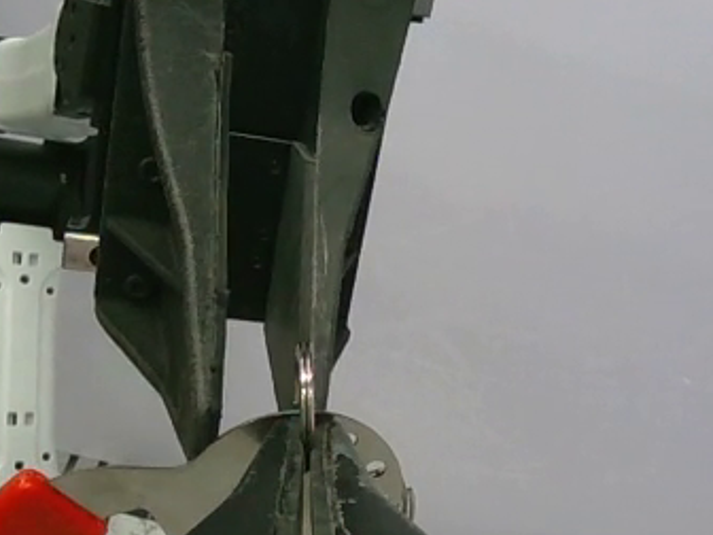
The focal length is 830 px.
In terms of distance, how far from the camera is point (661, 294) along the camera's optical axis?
2.720 feet

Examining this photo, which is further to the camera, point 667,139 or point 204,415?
point 667,139

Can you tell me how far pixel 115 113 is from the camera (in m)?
0.20

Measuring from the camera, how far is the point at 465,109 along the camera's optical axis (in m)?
0.76

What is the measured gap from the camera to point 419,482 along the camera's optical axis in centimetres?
87.6

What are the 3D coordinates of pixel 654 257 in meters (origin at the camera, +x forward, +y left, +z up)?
(0.817, -0.287, 0.008)

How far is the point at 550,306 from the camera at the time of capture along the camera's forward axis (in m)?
0.82

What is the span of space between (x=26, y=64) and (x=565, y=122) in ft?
1.58

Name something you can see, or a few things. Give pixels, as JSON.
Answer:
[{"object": "keyring", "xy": [302, 381]}]

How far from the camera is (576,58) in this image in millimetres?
753

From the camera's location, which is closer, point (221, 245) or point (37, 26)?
point (221, 245)

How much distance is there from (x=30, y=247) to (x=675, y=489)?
0.72m

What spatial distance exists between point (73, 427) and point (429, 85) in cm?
48.7

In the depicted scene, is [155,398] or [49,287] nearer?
[49,287]

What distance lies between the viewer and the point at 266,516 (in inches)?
3.78

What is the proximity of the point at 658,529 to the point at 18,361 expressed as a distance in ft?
2.37

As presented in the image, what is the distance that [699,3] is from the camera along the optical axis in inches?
29.38

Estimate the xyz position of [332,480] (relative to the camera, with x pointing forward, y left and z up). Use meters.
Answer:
(0.111, 0.003, -0.029)
